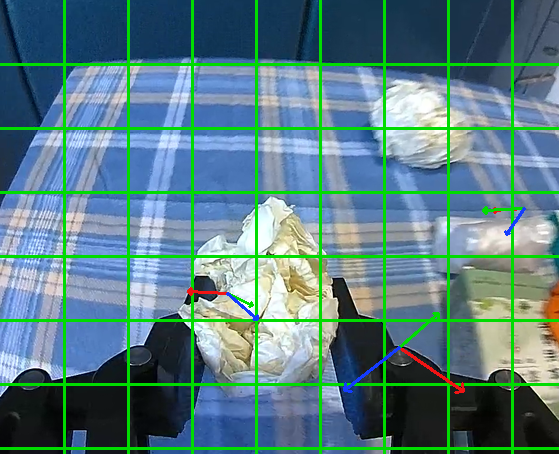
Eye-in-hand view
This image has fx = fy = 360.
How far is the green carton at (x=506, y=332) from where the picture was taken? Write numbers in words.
fourteen centimetres
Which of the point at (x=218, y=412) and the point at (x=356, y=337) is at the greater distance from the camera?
the point at (x=218, y=412)
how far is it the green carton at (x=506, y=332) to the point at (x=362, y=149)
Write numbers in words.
fifteen centimetres
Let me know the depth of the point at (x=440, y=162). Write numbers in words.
twenty-two centimetres
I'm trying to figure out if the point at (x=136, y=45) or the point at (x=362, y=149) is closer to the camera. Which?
the point at (x=362, y=149)
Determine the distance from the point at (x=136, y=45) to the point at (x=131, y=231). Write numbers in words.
twenty-nine centimetres
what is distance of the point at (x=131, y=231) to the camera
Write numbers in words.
eighteen centimetres
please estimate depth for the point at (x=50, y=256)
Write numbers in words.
sixteen centimetres
